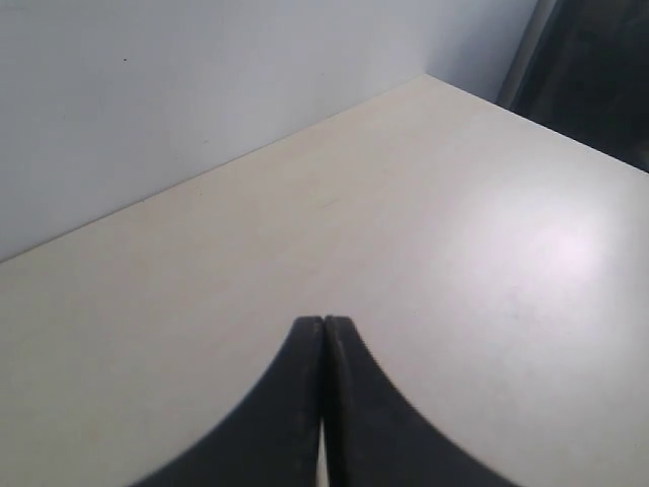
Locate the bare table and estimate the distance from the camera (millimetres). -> 456,255, 572 mm
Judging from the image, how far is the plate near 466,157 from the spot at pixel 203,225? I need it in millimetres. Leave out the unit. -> Not in this picture.
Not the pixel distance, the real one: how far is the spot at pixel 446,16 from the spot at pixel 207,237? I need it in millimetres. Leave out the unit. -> 616
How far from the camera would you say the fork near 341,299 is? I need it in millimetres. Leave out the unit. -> Not in this picture.
